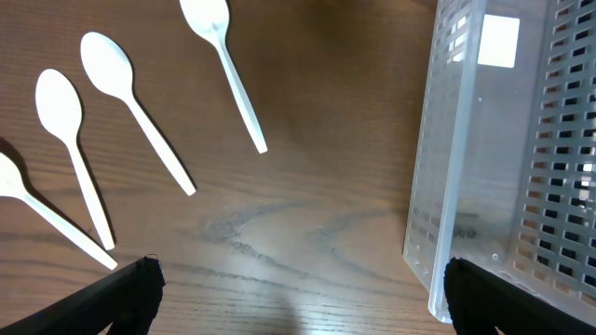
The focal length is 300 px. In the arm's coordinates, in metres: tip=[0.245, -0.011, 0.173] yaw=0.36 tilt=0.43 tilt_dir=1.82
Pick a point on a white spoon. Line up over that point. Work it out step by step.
White spoon: pixel (13, 190)
Going straight down, the gripper lands at: (288, 197)
Error right in the picture ≈ -0.244 m
Error up in the picture ≈ 0.005 m
Picture right, in the arm's axes = (cos(yaw), sin(yaw)) = (cos(0.36), sin(0.36)) = (0.936, 0.352)
Picture up, in the arm's axes = (-sin(yaw), cos(yaw)) = (-0.352, 0.936)
Move = error right · picture right + error up · picture up = -0.244 · (0.936, 0.352) + 0.005 · (-0.352, 0.936) = (-0.230, -0.081) m
Target = tip + move = (0.245, -0.011) + (-0.230, -0.081) = (0.015, -0.092) m
Length of the move = √((-0.230)² + (-0.081)²) = 0.244 m
Already lined up (within 0.02 m)? 0.244 ≥ 0.02, so no
